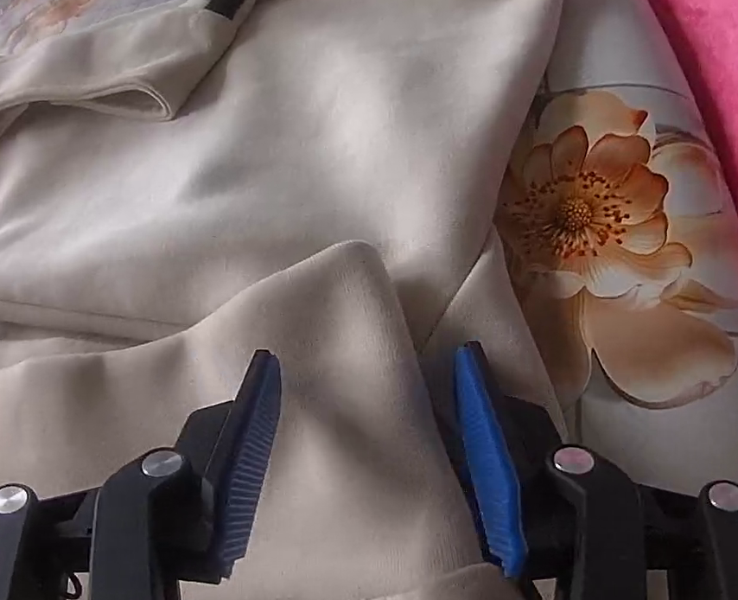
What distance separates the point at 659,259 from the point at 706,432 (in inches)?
1.99

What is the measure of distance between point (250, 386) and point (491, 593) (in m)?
0.065

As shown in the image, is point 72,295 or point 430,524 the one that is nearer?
point 430,524

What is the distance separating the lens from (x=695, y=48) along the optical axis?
0.616 ft

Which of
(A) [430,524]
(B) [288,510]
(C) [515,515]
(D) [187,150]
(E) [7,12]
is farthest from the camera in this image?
(E) [7,12]

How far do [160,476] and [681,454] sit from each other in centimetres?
11.4

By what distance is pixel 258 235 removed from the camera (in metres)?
0.162

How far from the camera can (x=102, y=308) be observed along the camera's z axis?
16.7cm

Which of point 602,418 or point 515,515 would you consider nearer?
point 515,515

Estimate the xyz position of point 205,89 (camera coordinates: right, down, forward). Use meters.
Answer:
(-0.073, -0.092, 0.214)

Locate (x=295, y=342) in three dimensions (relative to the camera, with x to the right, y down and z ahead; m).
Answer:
(-0.018, 0.011, 0.134)

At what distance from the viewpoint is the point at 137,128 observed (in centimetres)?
22.0

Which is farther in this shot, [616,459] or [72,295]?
[72,295]

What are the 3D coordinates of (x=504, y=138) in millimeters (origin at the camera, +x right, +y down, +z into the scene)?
(42, -49, 156)

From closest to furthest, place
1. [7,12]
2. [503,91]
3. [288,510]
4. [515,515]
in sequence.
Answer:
[515,515] < [288,510] < [503,91] < [7,12]

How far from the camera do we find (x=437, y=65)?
179mm

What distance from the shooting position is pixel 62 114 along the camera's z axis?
0.243m

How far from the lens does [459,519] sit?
10.4 centimetres

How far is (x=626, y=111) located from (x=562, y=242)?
5.8cm

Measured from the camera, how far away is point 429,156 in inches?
6.12

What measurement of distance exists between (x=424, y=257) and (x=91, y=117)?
20.1 centimetres

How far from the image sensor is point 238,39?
0.221m

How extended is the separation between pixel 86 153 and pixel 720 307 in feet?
0.866
